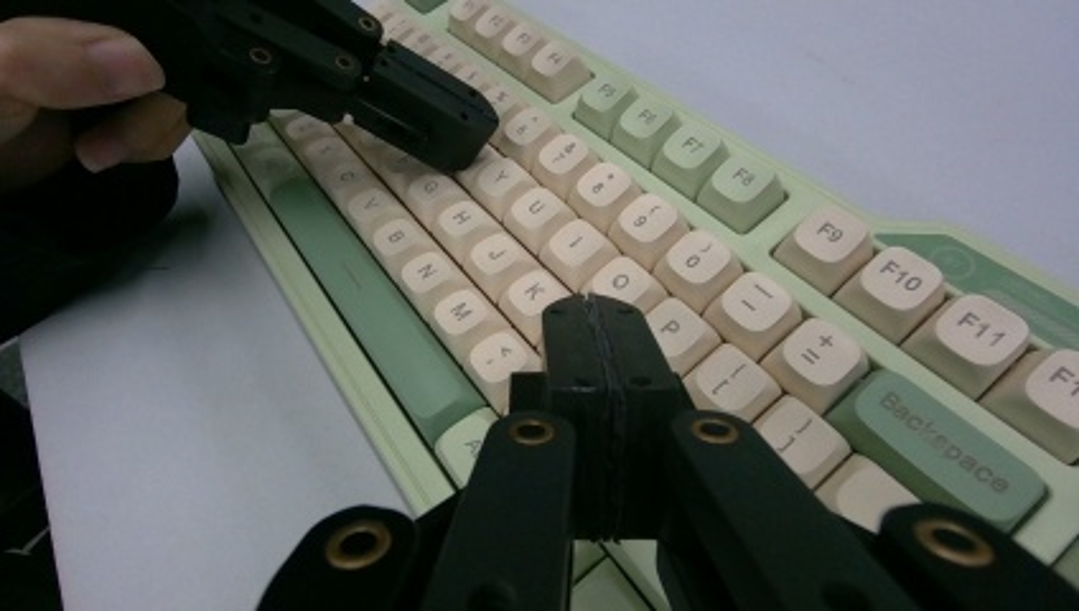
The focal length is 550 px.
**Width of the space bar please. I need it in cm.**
Around 1.7 cm

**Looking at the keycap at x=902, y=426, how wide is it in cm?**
Around 1.7 cm

